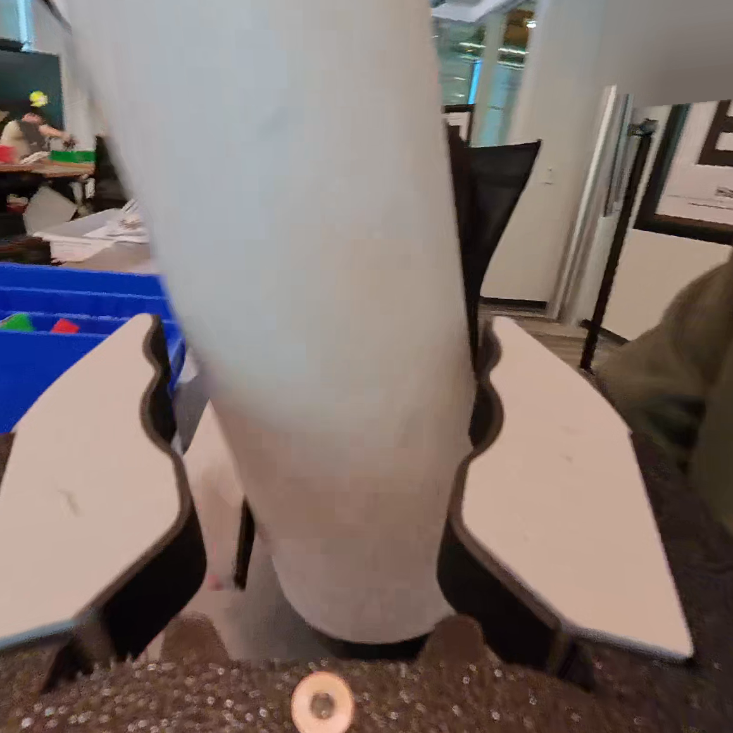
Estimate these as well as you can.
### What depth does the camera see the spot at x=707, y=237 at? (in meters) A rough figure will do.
Estimated at 0.69 meters.

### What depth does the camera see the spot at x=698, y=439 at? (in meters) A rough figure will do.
Estimated at 0.36 meters.

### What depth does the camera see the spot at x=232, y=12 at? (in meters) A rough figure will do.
Estimated at 0.08 meters.

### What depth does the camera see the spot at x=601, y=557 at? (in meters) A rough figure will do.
Estimated at 0.07 meters.

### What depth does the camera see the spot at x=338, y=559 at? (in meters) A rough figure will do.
Estimated at 0.13 meters.

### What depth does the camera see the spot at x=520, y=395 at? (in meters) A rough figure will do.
Estimated at 0.10 meters.

